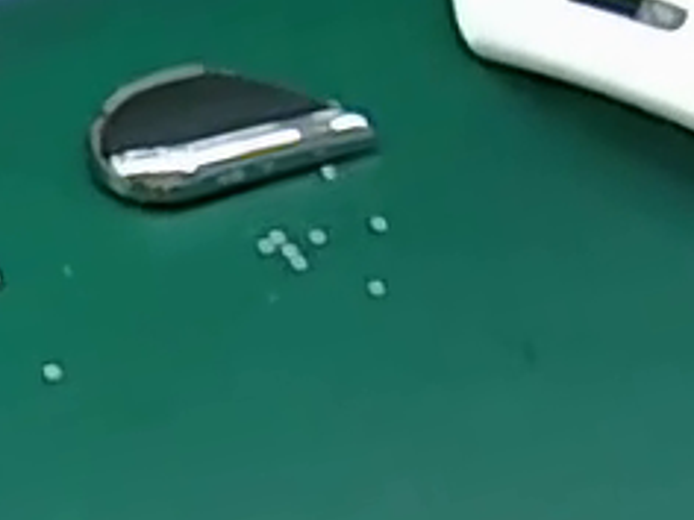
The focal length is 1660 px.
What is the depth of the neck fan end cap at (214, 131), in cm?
51.0
